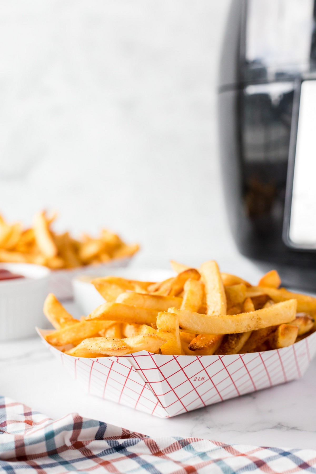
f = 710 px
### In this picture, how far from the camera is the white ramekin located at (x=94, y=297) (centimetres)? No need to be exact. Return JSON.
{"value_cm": 57}

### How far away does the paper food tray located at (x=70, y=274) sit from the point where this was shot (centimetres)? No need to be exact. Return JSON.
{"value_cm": 67}

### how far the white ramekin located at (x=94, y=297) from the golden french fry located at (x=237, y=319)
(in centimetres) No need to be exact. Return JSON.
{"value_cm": 17}

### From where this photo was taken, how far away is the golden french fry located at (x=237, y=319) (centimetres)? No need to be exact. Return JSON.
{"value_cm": 43}

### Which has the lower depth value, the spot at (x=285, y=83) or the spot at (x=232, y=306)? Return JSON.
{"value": "spot at (x=232, y=306)"}

